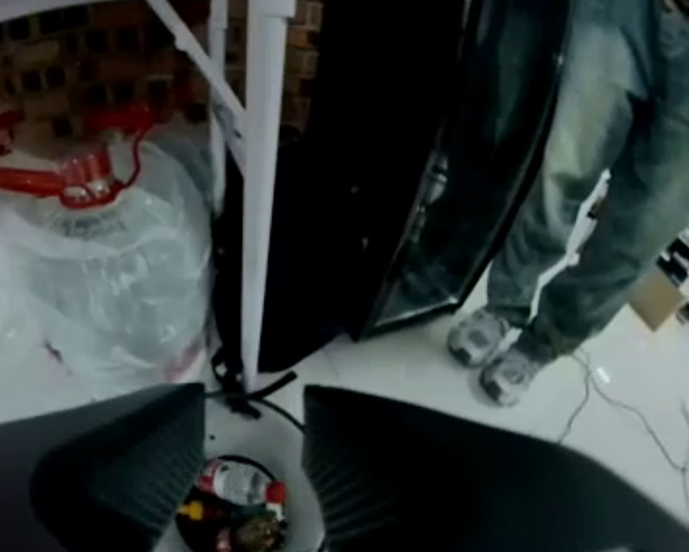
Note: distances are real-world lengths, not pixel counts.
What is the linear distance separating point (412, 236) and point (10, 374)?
693 millimetres

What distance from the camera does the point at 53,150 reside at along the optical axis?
42.9 cm

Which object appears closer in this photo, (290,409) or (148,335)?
(148,335)

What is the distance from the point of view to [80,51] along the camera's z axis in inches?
13.49

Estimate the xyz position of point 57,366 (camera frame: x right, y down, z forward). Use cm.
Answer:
(-43.2, 15.9, 30.8)

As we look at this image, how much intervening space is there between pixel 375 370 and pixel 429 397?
0.467ft

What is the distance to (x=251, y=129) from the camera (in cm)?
23.2

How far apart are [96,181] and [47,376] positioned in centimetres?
34.6

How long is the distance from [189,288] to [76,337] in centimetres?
15.2

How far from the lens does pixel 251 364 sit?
0.487 m

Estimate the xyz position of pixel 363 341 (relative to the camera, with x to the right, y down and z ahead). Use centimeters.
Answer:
(5.1, 16.1, 74.8)

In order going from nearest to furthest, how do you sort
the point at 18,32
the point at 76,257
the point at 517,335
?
the point at 76,257 < the point at 18,32 < the point at 517,335

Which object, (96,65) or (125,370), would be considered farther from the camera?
(96,65)

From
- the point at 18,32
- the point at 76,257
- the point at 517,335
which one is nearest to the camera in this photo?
the point at 76,257

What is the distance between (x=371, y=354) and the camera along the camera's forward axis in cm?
72.7

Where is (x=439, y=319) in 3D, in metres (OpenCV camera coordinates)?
(0.270, 0.123, 0.859)

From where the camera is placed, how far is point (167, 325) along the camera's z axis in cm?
29.7

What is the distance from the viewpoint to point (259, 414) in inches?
21.07

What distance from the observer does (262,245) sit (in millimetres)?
324

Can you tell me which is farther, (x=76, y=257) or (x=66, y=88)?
(x=66, y=88)

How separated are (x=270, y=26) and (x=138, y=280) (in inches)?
10.51

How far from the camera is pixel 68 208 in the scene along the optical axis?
0.211 m

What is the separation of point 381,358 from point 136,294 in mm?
590
